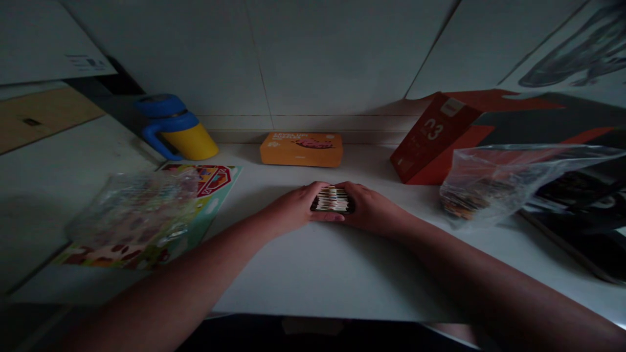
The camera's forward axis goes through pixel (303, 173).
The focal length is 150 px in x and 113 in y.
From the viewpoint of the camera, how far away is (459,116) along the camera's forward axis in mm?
238

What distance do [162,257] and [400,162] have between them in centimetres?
56.4

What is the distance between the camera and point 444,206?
31.4 centimetres

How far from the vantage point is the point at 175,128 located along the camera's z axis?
1.208ft

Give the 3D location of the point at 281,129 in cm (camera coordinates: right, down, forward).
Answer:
(-7.1, -19.1, 49.1)

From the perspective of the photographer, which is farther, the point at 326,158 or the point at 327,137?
the point at 327,137

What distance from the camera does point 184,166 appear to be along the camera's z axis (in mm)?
444

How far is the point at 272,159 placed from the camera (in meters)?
0.420

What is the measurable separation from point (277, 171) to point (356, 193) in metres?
0.236

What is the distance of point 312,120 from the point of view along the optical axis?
45.4cm

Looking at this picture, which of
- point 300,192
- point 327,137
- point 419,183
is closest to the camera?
point 300,192

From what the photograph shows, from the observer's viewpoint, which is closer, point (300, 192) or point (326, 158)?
point (300, 192)

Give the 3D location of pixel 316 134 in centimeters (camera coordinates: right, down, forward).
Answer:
(3.9, -15.9, 46.1)

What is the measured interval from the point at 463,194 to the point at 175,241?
21.93 inches

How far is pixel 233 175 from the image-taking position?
41.2cm

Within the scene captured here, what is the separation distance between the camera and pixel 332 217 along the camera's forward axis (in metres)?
0.264

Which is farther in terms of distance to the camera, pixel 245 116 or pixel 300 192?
pixel 245 116

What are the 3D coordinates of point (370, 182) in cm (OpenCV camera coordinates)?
(17.5, 3.0, 39.2)

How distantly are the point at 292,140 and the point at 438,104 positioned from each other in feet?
1.061

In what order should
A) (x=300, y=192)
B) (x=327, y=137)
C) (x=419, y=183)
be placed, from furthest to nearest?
(x=327, y=137) > (x=419, y=183) > (x=300, y=192)

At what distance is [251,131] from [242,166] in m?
0.167

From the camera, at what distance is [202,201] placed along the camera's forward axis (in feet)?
1.143

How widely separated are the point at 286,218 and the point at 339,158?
25.2cm
